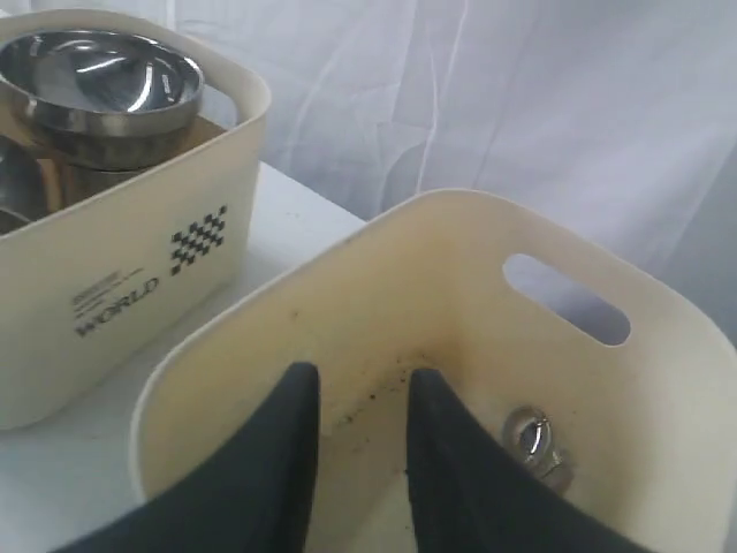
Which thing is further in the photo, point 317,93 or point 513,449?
point 317,93

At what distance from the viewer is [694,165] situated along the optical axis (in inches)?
16.06

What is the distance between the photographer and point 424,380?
112 millimetres

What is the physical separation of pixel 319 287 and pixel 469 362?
0.168 metres

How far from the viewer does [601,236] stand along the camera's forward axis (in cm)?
47.3

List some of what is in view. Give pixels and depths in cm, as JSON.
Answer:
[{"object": "steel bowl", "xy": [105, 75], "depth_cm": 37.5}, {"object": "steel spoon", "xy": [536, 442], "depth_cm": 36.4}]

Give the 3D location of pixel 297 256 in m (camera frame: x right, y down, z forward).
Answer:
(-0.055, 0.003, 0.450)

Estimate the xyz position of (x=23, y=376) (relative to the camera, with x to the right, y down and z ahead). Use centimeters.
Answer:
(-16.6, 6.0, 27.8)

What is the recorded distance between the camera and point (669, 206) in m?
0.431

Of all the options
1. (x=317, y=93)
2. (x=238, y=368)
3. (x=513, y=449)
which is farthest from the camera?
(x=317, y=93)

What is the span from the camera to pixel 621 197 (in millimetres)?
449

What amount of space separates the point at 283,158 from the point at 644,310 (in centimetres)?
43.6

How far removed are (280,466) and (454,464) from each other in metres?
0.025

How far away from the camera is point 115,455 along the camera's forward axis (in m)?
0.306

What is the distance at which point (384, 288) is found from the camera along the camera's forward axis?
33.9 cm

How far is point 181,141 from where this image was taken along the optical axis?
0.369m

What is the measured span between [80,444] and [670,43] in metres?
0.439
